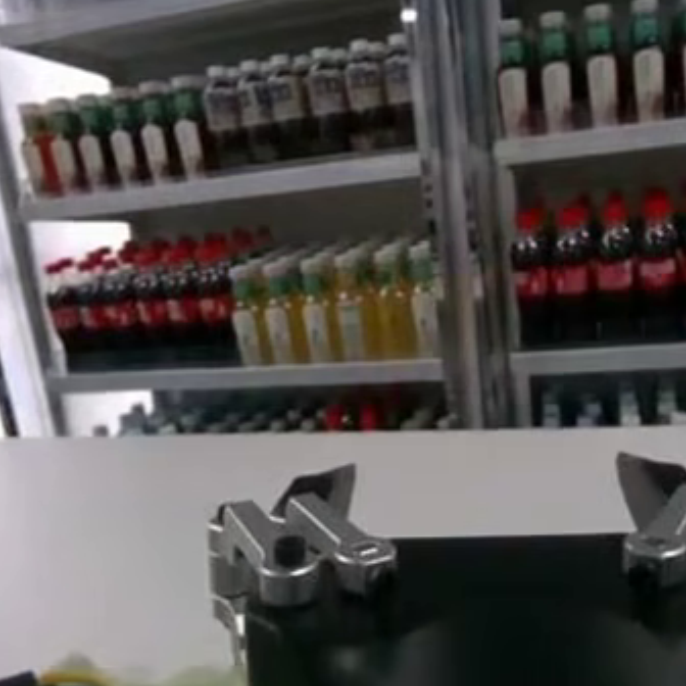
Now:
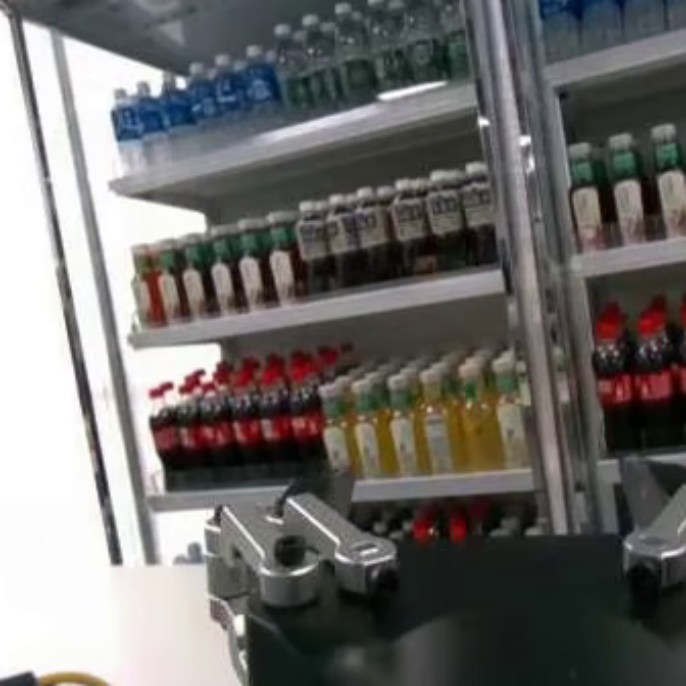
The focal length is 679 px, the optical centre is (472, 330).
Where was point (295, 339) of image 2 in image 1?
[204, 218]
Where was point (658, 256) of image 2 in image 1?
[583, 146]
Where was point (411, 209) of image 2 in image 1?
[328, 81]
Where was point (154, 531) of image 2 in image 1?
[58, 415]
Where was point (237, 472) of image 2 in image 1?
[142, 355]
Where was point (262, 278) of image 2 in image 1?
[167, 149]
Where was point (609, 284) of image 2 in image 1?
[534, 173]
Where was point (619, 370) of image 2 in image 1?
[535, 263]
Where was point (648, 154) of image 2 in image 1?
[580, 35]
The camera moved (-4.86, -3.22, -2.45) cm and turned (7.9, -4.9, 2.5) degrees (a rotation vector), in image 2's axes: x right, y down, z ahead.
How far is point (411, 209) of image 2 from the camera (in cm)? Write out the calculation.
In image 1: (328, 81)
Lens distortion: small
With the camera's turn undone = (328, 81) rotated by (-7.9, 4.9, -2.5) degrees = (384, 190)
Disparity in x = 384 - 411 = -27 px
Pixels from centre = 384 - 472 = -88 px
Depth = (focal length * move right - pixels from centre * move ahead) / disparity = (679 * (-4.86) - (-88) * (-2.45)) / (-27) = (-3299.94 - 215.6) / (-27) = -3515.54 / (-27) = 130.2 cm
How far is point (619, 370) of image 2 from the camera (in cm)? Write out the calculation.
In image 1: (535, 263)
Lens distortion: small
With the camera's turn undone = (535, 263) rotated by (-7.9, 4.9, -2.5) degrees = (593, 353)
Disparity in x = 593 - 619 = -26 px
Pixels from centre = 593 - 472 = 121 px
Depth = (focal length * move right - pixels from centre * move ahead) / disparity = (679 * (-4.86) - 121 * (-2.45)) / (-26) = (-3299.94 - (-296.45)) / (-26) = -3003.49 / (-26) = 115.5 cm
